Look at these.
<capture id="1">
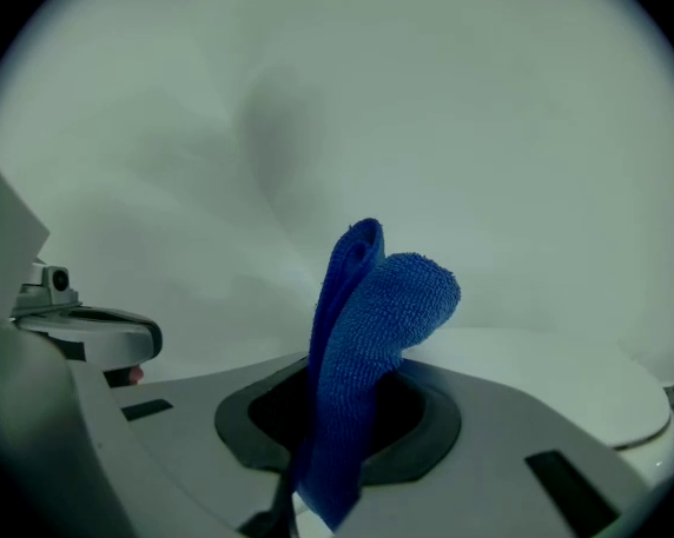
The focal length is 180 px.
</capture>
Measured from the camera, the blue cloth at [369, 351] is 7.2 cm away.
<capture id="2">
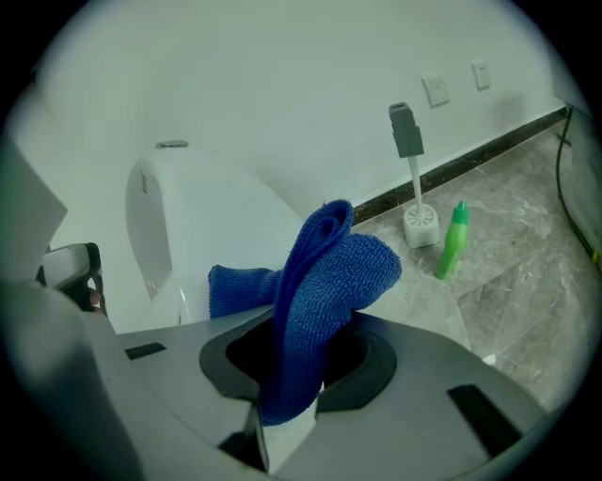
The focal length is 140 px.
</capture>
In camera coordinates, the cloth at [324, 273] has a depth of 8.1 cm.
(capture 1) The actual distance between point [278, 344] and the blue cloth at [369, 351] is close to 57.4 cm.
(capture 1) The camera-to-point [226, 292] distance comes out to 44.2 cm.
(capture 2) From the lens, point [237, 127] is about 34.0 cm away.
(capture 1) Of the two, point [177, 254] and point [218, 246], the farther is point [218, 246].
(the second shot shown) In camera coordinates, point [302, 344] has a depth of 7.6 cm.
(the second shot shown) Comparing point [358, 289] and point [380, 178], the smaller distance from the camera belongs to point [358, 289].
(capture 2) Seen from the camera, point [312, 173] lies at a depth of 46.3 cm.
